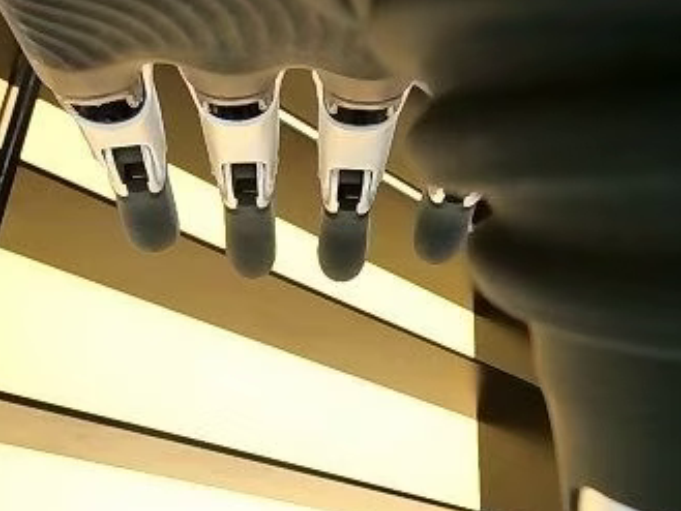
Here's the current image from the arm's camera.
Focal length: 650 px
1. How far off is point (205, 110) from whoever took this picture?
approximately 0.138 meters
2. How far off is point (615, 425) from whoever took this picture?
approximately 0.070 meters
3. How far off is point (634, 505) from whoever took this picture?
approximately 0.072 meters
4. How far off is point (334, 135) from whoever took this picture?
approximately 0.150 meters
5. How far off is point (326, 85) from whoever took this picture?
approximately 0.133 meters
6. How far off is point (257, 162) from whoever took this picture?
approximately 0.158 meters
